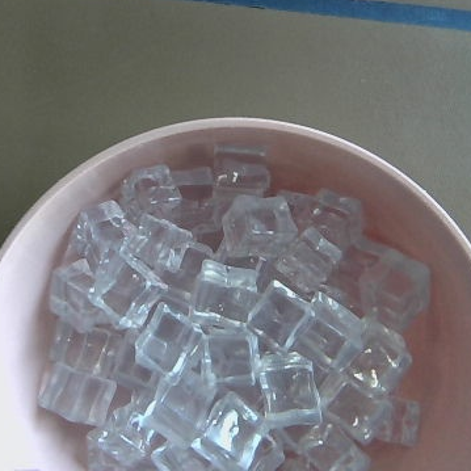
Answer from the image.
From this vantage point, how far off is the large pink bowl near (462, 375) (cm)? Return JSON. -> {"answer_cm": 24.3}
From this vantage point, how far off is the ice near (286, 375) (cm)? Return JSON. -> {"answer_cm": 25.7}
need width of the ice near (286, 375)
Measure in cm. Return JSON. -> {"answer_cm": 2.2}
